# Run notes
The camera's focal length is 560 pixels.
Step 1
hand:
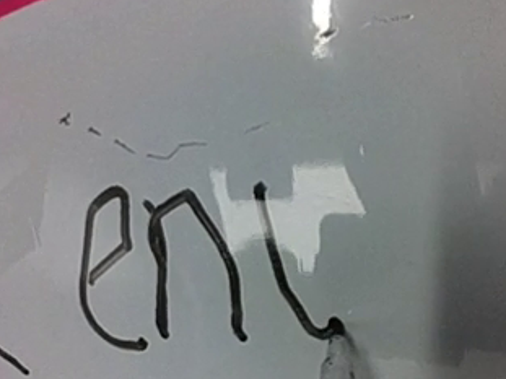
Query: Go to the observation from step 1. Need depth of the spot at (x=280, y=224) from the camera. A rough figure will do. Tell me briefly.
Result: Estimated at 0.13 m.
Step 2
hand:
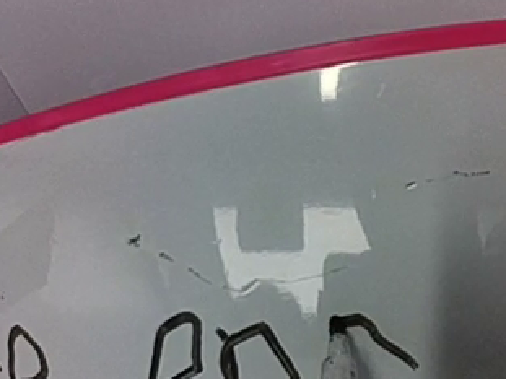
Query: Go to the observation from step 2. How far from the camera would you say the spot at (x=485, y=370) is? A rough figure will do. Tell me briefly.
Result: That's 0.12 m.
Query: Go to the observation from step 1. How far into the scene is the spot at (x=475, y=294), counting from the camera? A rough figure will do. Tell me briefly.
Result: It's roughly 0.12 m from the lens.
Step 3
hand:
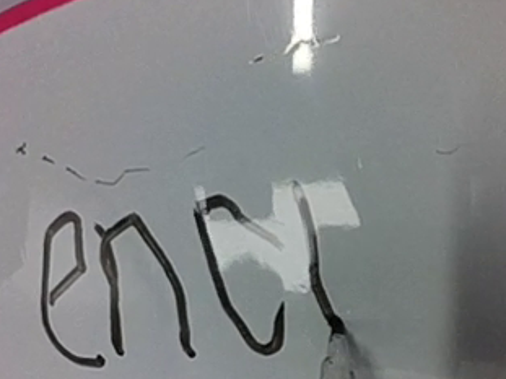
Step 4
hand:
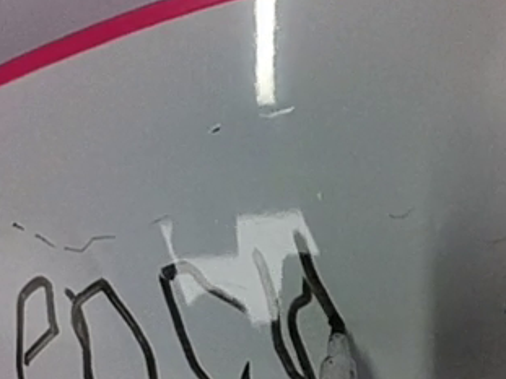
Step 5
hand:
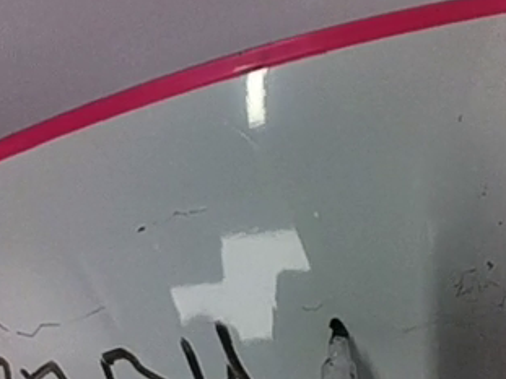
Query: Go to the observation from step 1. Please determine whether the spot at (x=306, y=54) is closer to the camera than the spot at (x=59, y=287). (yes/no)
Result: Yes
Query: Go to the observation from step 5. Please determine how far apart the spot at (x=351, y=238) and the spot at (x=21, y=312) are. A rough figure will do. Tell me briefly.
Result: That's roughly 0.10 m.
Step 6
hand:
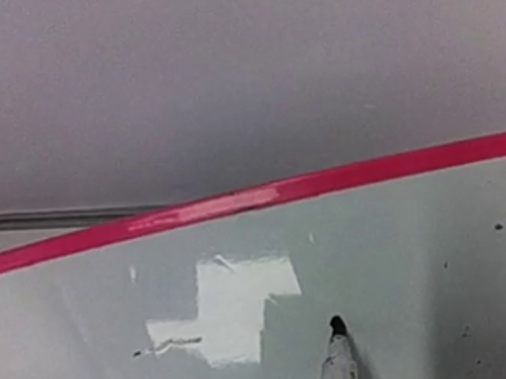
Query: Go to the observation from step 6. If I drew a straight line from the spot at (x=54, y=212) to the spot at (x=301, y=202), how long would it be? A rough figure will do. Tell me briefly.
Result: That's roughly 0.67 m.
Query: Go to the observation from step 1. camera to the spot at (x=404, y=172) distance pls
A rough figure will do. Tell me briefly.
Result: Approximately 0.12 m.
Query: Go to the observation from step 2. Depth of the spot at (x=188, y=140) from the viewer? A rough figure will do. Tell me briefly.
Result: 0.14 m, roughly.
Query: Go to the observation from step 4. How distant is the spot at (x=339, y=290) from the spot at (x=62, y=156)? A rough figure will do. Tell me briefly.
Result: 0.08 m or so.
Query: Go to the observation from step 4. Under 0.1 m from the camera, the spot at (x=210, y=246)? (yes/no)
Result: No
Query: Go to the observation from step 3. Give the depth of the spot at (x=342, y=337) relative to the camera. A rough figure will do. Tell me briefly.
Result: Its depth is about 0.13 m.
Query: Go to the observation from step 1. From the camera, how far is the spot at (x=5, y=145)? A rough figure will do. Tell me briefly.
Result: About 0.15 m.
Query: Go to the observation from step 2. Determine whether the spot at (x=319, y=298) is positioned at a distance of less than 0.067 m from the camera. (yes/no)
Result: No
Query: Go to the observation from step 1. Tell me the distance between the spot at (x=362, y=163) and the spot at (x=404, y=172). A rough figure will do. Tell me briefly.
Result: About 0.01 m apart.
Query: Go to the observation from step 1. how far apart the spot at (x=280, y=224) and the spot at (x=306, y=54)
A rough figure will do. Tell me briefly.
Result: I'd say 0.04 m.
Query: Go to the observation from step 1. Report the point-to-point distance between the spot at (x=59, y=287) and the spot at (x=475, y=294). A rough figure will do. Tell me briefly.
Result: That's roughly 0.11 m.
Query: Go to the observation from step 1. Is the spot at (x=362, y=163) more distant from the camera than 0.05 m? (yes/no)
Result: Yes
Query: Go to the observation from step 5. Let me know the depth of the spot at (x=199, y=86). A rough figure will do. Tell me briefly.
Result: That's 0.13 m.
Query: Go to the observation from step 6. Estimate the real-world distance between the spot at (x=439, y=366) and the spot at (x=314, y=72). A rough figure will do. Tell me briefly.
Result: 0.37 m
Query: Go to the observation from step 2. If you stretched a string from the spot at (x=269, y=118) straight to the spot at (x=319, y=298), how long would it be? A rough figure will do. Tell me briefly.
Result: That's roughly 0.04 m.
